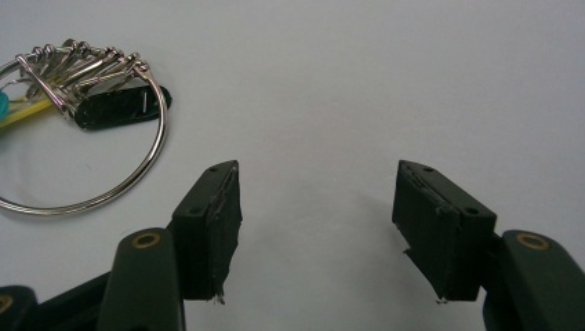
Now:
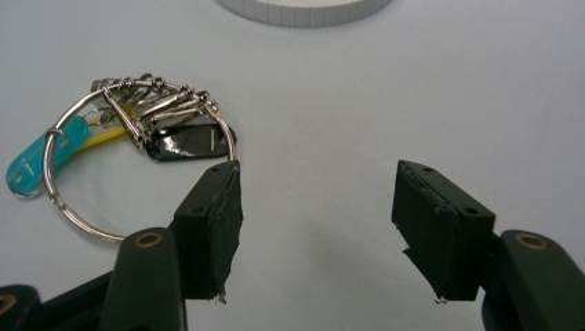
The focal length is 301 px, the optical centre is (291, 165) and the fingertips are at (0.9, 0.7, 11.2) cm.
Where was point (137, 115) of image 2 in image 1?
[58, 82]
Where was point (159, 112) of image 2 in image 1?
[84, 78]
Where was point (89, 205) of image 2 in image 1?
[15, 182]
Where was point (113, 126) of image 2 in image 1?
[40, 100]
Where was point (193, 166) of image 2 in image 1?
[126, 132]
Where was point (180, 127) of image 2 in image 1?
[110, 94]
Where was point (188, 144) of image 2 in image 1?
[119, 110]
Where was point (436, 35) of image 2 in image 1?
out of view
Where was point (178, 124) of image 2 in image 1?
[108, 91]
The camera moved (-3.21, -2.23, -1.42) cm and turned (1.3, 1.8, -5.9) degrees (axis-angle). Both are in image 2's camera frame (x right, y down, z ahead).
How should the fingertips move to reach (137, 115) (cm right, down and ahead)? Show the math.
Match in image 1: (58, 82)
Lens distortion: small
Without the rotation = (58, 82) rotated by (-1.3, -1.8, 5.9) degrees = (54, 63)
Parallax in x = 54 - 137 = -83 px
Pixels from centre = 54 - 291 = -237 px
Depth = (focal length * move right - pixels from centre * move ahead) / parallax = (301 * (-3.21) - (-237) * (-1.42)) / (-83) = (-966.21 - 336.54) / (-83) = -1302.75 / (-83) = 15.7 cm
Right of the camera = (x - centre x) * depth / focal length = (137 - 291) * 15.7 / 301 = -8.0 cm
Down from the camera = (y - centre y) * depth / focal length = (115 - 165) * 15.7 / 301 = -2.6 cm
Offset = (right, down, depth) - fingertips = (-8.0, -2.6, 15.7) - (0.9, 0.7, 11.2) = (-8.9, -3.3, 4.5) cm
Between the fingers? no
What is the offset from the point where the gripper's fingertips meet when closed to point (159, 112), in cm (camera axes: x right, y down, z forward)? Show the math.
Match in image 1: (84, 78)
Lens distortion: small
Without the rotation = (84, 78) rotated by (-1.3, -1.8, 5.9) degrees = (81, 62)
Parallax in x = 81 - 159 = -78 px
Pixels from centre = 81 - 291 = -210 px
Depth = (focal length * move right - pixels from centre * move ahead) / parallax = (301 * (-3.21) - (-210) * (-1.42)) / (-78) = (-966.21 - 298.2) / (-78) = -1264.41 / (-78) = 16.2 cm
Right of the camera = (x - centre x) * depth / focal length = (159 - 291) * 16.2 / 301 = -7.1 cm
Down from the camera = (y - centre y) * depth / focal length = (112 - 165) * 16.2 / 301 = -2.9 cm
Offset = (right, down, depth) - fingertips = (-7.1, -2.9, 16.2) - (0.9, 0.7, 11.2) = (-8.0, -3.6, 5.0) cm
Between the fingers? no
